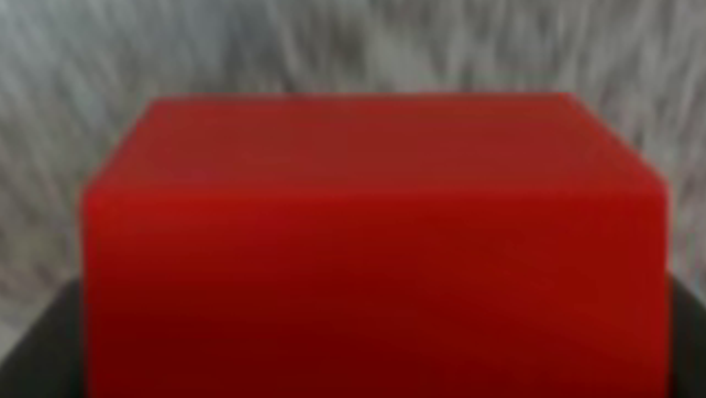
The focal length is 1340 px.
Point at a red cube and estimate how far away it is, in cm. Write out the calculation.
Pixel: (377, 315)
Edge pixels: (86, 339), (667, 339)
Apparent span = 667 − 86 = 581 px
Physical span ≈ 4.2 cm
Depth = focal length × physical span / apparent span = 1340 × 4.2 / 581 = 9.7 cm
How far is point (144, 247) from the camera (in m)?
0.10
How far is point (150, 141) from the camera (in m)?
0.11
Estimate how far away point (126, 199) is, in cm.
9.5
